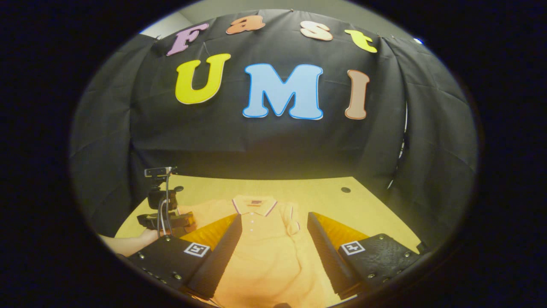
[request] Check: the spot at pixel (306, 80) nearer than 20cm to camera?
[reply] no
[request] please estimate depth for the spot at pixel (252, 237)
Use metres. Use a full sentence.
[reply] The z-distance from the camera to the spot at pixel (252, 237) is 0.335m.
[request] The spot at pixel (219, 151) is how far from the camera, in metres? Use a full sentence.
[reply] The z-distance from the camera to the spot at pixel (219, 151) is 0.610m.
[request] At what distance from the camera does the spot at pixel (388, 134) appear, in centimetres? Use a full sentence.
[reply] The camera is separated from the spot at pixel (388, 134) by 56.5cm.
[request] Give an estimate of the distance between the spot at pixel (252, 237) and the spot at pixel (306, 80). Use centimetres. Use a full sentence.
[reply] A straight line from the spot at pixel (252, 237) to the spot at pixel (306, 80) would be 70.4cm long.
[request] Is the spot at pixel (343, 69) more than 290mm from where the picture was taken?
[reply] yes
